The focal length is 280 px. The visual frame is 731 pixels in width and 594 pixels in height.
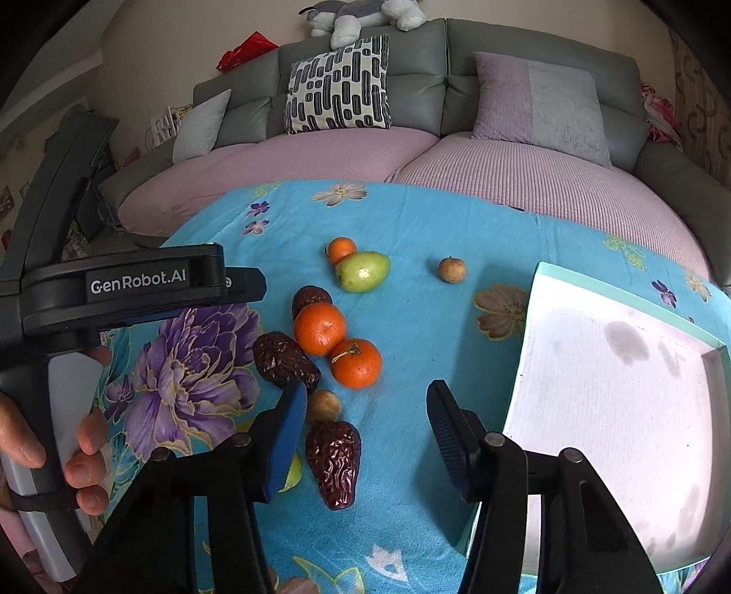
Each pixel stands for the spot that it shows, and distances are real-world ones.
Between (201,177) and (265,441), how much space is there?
943mm

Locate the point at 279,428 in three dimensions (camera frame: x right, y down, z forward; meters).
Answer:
(-0.028, 0.037, 0.083)

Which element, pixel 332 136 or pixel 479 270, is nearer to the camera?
pixel 479 270

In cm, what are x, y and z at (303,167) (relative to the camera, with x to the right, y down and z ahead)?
(-13.5, -32.7, 55.2)

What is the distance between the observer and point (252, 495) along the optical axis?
61 mm

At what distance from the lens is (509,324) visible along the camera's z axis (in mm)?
210

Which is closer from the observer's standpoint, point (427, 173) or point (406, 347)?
point (406, 347)

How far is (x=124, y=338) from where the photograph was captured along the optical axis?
24.6 centimetres

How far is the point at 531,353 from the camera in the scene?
183 millimetres

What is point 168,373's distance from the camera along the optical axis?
21.2cm

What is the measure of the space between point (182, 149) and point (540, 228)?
160.2 cm

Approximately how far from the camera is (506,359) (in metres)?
0.188

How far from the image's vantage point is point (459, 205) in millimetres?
337

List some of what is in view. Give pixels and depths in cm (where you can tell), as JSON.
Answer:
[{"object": "small brown fruit", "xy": [324, 406], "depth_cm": 16.8}, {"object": "green fruit", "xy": [294, 475]}]

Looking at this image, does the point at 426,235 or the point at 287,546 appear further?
the point at 426,235

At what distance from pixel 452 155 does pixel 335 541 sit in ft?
2.092

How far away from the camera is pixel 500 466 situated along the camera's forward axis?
2.41 inches

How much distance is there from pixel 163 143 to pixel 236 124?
728 millimetres
